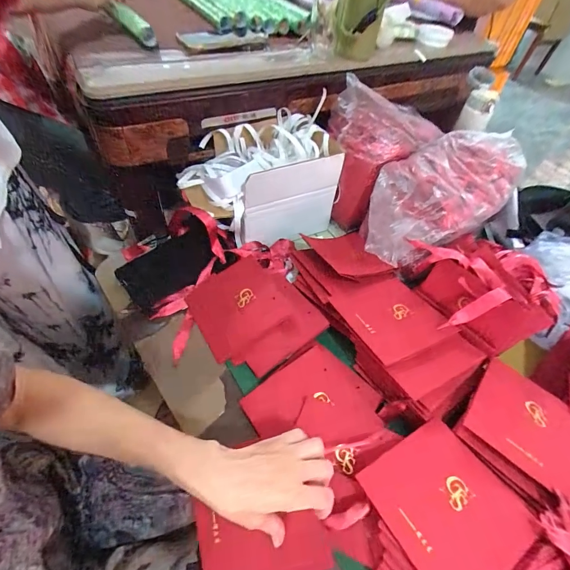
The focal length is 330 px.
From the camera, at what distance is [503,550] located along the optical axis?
1.069 ft

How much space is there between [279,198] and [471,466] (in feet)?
1.507

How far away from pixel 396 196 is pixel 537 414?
35.4 centimetres

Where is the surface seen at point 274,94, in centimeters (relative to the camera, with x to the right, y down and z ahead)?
(-1.9, -33.6, 57.7)

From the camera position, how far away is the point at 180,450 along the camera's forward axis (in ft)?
1.063

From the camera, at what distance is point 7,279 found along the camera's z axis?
0.458 meters

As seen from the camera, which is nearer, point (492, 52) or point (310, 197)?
point (310, 197)

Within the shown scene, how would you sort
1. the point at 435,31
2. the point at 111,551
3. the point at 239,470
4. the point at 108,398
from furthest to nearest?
the point at 435,31, the point at 111,551, the point at 108,398, the point at 239,470

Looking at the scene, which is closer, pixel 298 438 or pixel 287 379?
pixel 298 438

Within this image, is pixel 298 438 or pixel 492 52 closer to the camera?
pixel 298 438

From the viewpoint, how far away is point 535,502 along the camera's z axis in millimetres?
358

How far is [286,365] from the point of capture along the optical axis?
0.479 metres

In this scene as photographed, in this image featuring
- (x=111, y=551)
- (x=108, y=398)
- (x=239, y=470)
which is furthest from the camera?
(x=111, y=551)

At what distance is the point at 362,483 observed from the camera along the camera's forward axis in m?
0.360

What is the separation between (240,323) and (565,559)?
44.4cm

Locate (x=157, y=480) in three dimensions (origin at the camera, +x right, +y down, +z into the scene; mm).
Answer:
(-172, 265, 444)

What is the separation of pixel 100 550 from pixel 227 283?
0.404 meters

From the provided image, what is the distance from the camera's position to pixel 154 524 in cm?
44.7

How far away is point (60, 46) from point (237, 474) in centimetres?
82.4

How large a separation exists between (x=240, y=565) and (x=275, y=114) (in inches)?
25.78

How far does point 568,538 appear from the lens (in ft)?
1.058

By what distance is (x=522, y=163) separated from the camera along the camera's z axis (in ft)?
1.945

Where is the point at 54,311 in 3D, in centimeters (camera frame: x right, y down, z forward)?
(-39.7, 4.5, 56.6)
